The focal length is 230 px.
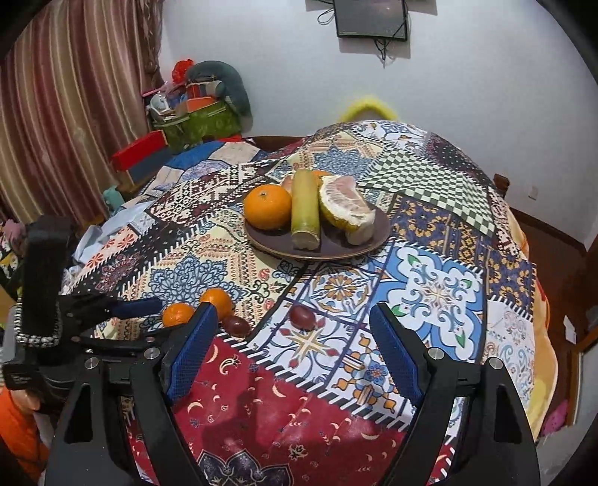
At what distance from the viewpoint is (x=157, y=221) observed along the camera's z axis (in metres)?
0.38

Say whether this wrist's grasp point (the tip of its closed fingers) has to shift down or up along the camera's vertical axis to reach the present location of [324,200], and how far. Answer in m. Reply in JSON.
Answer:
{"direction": "up", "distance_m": 0.092}

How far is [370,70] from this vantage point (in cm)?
97.6

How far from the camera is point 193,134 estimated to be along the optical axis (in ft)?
4.31

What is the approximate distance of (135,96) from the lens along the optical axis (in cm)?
116.8

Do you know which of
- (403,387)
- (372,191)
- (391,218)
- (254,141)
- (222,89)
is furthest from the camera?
(222,89)

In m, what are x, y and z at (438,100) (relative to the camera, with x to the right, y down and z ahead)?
(0.820, -0.825, 0.907)

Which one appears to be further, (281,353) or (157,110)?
(157,110)

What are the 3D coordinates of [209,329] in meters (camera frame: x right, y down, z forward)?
(-0.039, 0.039, 0.101)

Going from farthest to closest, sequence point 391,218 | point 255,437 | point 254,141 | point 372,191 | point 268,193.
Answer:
point 254,141 → point 372,191 → point 391,218 → point 268,193 → point 255,437

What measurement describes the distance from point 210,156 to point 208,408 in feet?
3.35

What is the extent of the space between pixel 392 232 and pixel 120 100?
191.1cm

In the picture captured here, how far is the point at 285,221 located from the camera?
0.29 meters

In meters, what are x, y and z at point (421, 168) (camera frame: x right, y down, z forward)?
(0.277, -0.170, 0.418)

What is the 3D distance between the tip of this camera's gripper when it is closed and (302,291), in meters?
0.11

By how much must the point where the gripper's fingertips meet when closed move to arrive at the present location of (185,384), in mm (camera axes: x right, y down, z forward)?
(-41, 16, -59)

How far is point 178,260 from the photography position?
0.904 feet

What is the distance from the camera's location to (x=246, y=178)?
40.8cm

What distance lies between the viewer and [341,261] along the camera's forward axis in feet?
0.83

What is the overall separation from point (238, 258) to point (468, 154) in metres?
1.48

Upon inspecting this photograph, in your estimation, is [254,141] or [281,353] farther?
[254,141]

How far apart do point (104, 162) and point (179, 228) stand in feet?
5.29

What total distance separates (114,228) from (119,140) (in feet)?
3.84

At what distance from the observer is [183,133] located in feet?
4.38

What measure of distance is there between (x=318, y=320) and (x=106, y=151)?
1.94 meters

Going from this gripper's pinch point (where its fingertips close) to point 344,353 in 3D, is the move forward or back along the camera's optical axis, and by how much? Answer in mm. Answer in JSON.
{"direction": "forward", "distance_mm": 48}

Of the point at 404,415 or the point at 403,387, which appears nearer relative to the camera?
the point at 403,387
